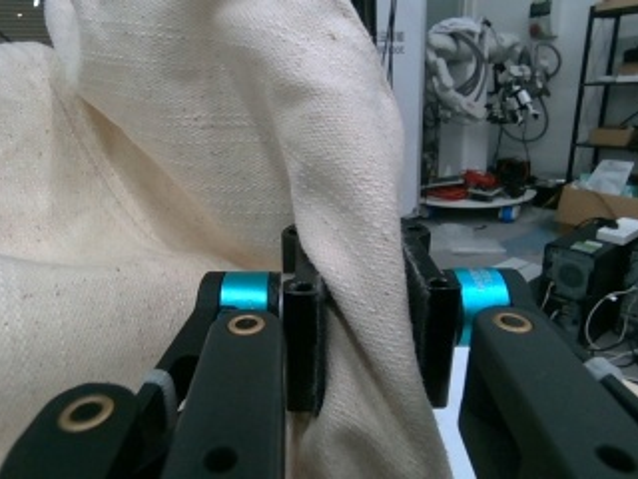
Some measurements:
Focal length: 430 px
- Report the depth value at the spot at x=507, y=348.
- Roughly 67 mm from the viewpoint.
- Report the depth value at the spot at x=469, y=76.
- Roughly 2776 mm from the viewpoint.
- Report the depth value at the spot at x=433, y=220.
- Roughly 2925 mm from the viewpoint.
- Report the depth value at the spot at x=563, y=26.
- Roughly 2925 mm from the viewpoint.
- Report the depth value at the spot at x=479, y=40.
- Roughly 2792 mm from the viewpoint.
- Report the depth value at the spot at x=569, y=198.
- Roughly 2436 mm from the viewpoint.
